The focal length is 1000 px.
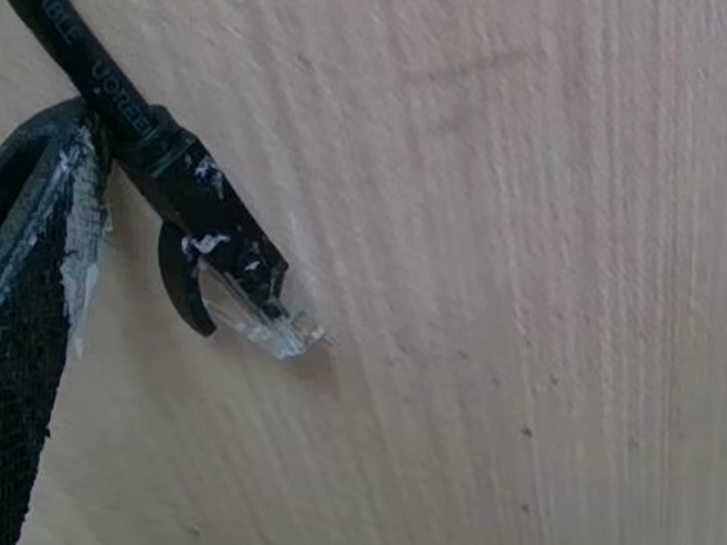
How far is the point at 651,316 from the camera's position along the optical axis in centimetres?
19.3

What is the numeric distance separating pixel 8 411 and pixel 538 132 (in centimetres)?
9.1

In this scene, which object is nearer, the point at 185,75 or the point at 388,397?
the point at 185,75

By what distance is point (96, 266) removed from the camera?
12.7 centimetres

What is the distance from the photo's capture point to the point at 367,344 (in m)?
0.164

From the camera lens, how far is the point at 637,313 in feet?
0.624

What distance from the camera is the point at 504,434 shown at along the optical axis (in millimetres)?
194

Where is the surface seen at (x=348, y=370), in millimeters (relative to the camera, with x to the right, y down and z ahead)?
(-3, 16, 165)

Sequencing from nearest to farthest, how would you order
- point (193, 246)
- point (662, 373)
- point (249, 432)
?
point (193, 246), point (249, 432), point (662, 373)

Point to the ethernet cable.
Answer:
(208, 254)

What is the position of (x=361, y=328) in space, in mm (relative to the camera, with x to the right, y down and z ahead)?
(-1, 9, 160)

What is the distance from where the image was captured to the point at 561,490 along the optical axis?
21.4cm

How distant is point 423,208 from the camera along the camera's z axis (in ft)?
0.495

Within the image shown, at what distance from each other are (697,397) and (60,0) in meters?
0.160

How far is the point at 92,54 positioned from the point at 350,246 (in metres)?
0.050

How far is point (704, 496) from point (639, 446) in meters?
0.037

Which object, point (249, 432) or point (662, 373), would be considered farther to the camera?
point (662, 373)

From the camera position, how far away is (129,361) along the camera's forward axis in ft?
0.475
